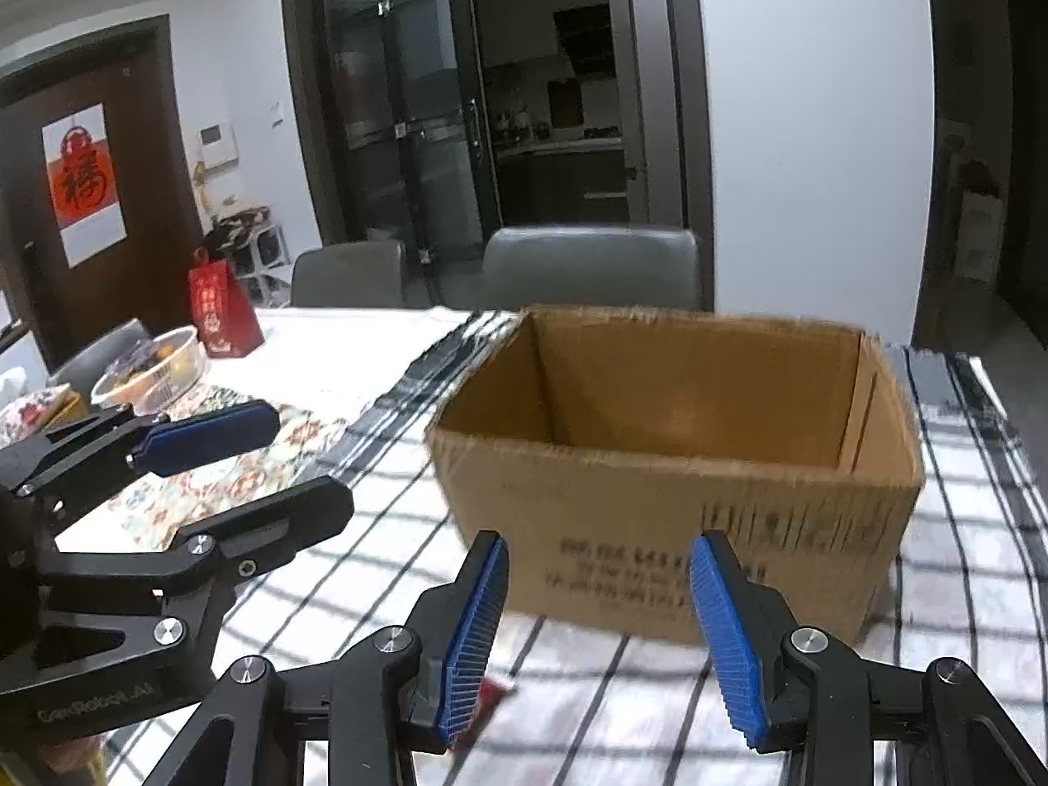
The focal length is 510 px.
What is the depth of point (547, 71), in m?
3.266
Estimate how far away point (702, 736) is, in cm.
23.7
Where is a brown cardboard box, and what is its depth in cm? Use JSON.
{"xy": [603, 438], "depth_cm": 39.9}
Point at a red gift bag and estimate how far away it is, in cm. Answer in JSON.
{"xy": [222, 312], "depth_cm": 74.0}
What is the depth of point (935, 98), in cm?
89.4
